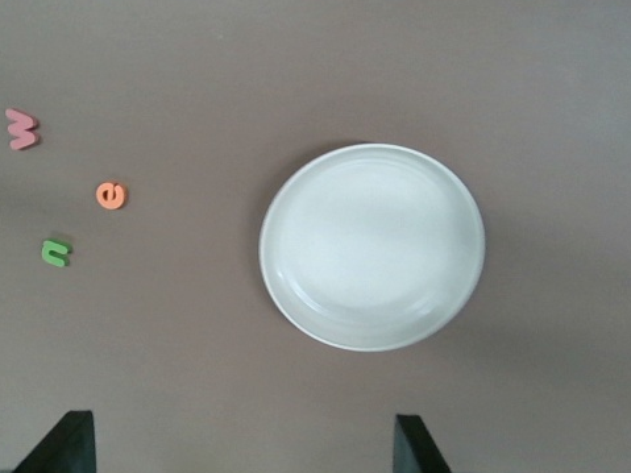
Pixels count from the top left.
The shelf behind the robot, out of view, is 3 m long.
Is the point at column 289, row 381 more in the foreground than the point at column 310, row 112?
no
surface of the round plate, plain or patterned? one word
Plain
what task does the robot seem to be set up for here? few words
Probably putting letters on the plate
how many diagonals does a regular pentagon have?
Five diagonals
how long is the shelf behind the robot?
The shelf is 3 m long.
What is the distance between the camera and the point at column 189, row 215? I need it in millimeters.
Around 474 mm.
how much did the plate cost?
I can't tell the plate's price from a photo.
